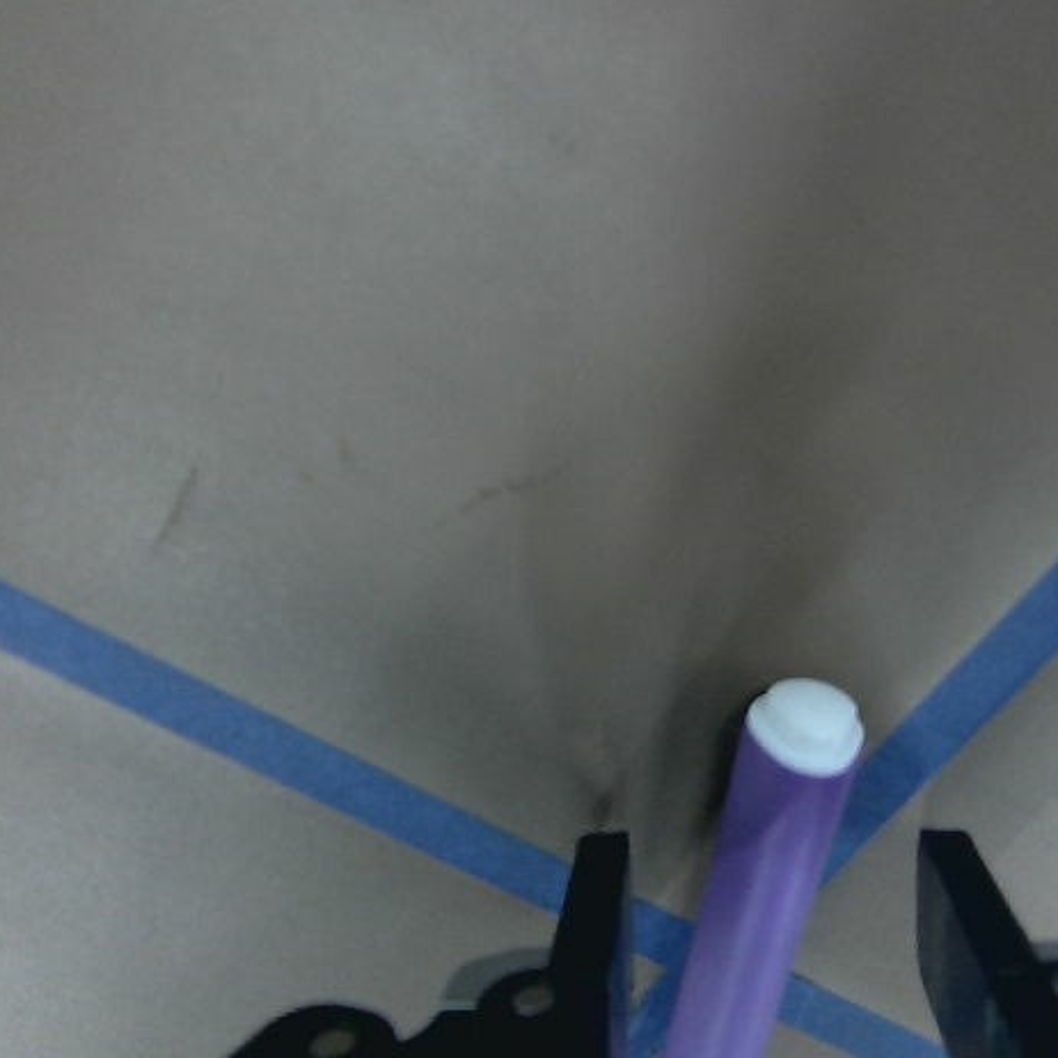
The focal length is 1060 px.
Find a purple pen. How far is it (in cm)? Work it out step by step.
Location: (800, 749)
Opposite edges: (716, 861), (815, 889)
Size in pixels = sqrt((815 - 716)^2 + (889 - 861)^2) = 103 px
True size ≈ 1.4 cm
Distance = focal length * true size / size in pixels = 1060 * 1.4 / 103 = 14.4 cm
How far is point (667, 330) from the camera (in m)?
0.125
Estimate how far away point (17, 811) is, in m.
0.153
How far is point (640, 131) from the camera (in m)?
0.115
